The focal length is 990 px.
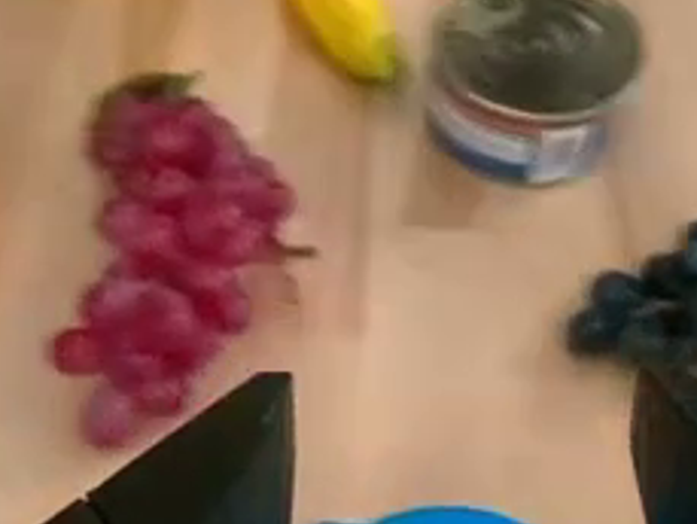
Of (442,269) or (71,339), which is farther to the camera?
(442,269)

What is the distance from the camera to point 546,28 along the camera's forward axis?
1.275 feet

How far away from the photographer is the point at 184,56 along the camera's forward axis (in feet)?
1.41

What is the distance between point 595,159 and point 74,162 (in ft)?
0.68

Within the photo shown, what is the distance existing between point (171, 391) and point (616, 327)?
5.93 inches

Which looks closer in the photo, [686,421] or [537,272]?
[686,421]

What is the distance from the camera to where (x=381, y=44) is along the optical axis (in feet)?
1.34

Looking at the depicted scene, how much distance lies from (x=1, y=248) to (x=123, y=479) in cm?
31.0

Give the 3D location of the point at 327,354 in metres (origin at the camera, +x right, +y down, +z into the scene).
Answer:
(-0.007, 0.032, 0.348)

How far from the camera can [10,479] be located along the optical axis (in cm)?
31.7

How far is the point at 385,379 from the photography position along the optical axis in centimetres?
34.3

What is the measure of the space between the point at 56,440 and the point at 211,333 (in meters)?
0.06

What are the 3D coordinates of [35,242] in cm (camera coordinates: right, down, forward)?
(-11.5, -0.7, 37.1)

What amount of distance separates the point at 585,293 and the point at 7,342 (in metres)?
0.21

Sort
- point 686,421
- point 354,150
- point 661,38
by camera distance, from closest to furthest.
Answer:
point 686,421, point 354,150, point 661,38

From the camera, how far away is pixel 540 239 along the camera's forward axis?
0.38 metres

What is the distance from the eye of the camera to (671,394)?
101mm

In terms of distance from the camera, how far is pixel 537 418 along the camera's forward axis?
33.6cm

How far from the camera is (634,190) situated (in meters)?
0.40

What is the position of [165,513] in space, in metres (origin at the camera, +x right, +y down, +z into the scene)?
(-0.013, 0.018, 0.074)

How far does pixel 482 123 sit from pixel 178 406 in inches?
5.99

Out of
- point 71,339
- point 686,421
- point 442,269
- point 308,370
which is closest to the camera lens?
point 686,421
